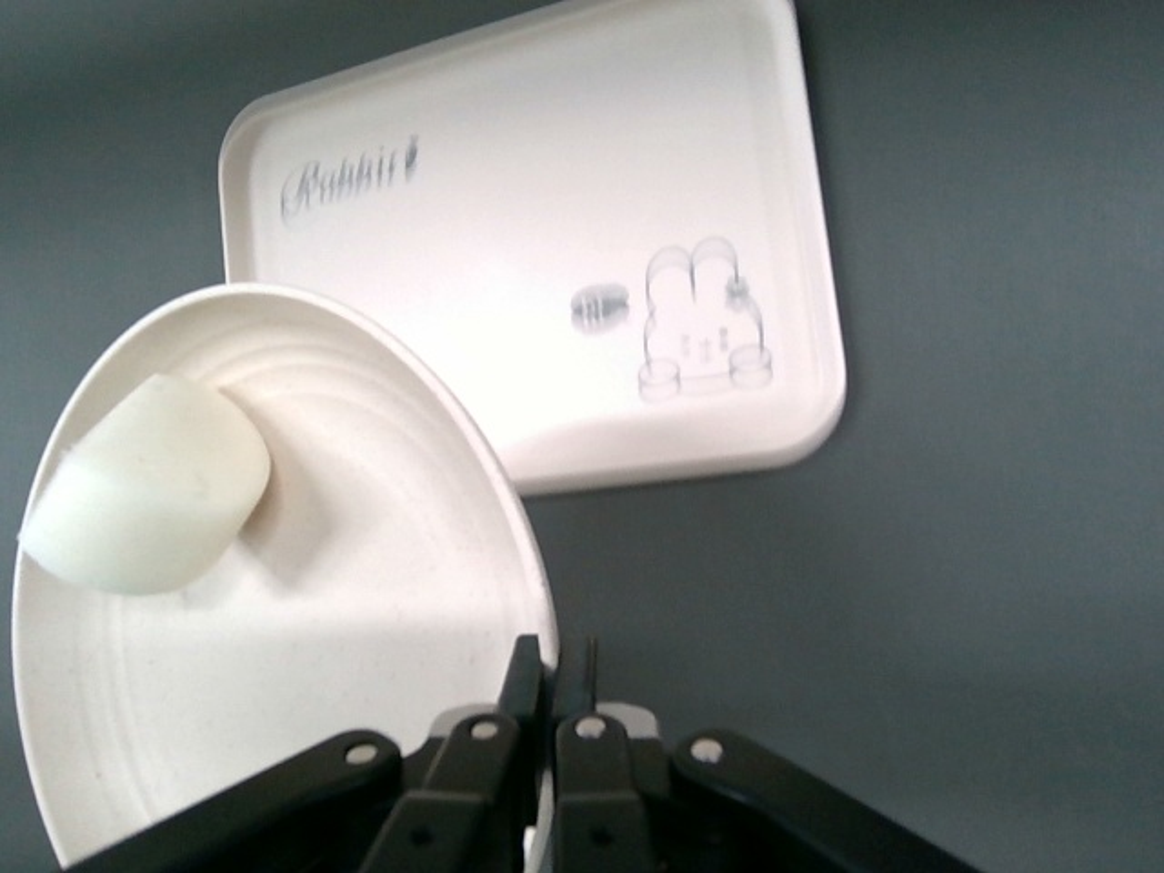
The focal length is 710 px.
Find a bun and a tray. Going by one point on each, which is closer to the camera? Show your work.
Bun: pixel (148, 484), depth ≈ 17.5 cm
Tray: pixel (548, 239), depth ≈ 33.6 cm
Comparison: 17.5 < 33.6
Closer to the camera: bun
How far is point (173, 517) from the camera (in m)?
0.178
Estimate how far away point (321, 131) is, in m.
0.375
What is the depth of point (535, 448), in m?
0.333
